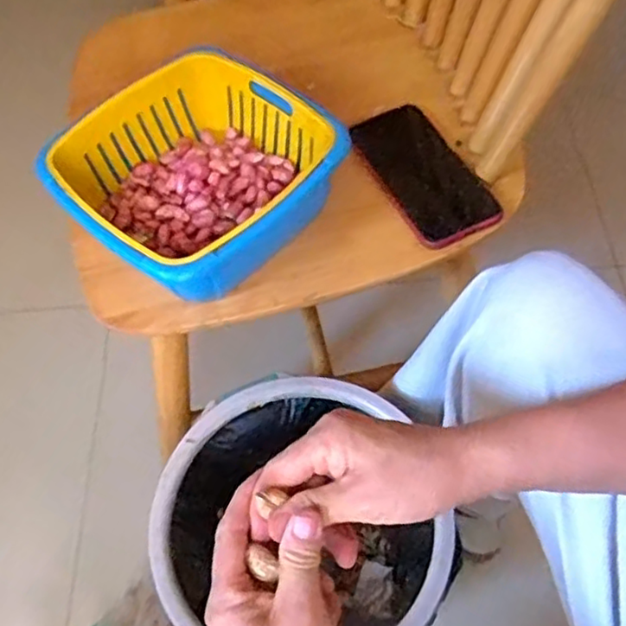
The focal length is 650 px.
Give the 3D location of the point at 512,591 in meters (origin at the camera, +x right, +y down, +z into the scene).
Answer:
(0.235, 0.329, 0.764)

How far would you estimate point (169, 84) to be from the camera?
1.901 feet

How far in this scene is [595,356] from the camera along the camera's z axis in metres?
0.404

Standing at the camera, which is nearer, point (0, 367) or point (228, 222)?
point (228, 222)

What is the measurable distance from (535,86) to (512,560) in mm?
541

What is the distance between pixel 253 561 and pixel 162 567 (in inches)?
9.15

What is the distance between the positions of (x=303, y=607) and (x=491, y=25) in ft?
1.674

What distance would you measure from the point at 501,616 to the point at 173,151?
0.635 m

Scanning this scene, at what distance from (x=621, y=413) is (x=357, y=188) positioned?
1.034ft

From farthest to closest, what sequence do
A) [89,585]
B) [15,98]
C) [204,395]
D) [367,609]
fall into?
[15,98] → [204,395] → [89,585] → [367,609]

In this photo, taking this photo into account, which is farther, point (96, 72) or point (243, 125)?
point (96, 72)

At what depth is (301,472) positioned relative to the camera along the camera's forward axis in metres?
0.373

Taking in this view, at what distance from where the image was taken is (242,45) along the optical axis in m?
0.700

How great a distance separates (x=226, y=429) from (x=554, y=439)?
357 millimetres

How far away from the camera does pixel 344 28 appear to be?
2.327ft

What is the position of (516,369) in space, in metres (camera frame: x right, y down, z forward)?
(0.135, 0.038, 0.430)

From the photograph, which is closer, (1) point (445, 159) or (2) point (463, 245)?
(2) point (463, 245)

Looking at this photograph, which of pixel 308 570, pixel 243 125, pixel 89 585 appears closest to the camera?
pixel 308 570

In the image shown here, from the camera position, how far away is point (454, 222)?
0.619 metres

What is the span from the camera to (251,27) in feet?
2.303

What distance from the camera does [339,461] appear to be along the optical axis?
1.187ft

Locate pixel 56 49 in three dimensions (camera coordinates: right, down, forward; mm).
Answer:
(-787, -808, 1984)

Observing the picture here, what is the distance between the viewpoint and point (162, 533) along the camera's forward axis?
22.61 inches
